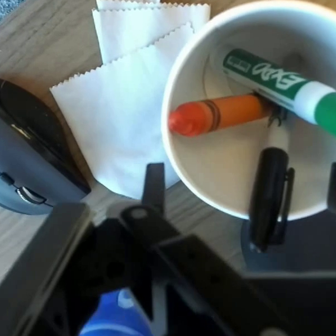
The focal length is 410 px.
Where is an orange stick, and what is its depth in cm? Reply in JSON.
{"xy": [231, 111], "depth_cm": 18.7}
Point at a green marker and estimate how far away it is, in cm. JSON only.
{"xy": [295, 94], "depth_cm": 17.2}
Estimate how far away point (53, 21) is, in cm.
26.8
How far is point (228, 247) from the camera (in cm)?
30.2
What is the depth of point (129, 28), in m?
0.254
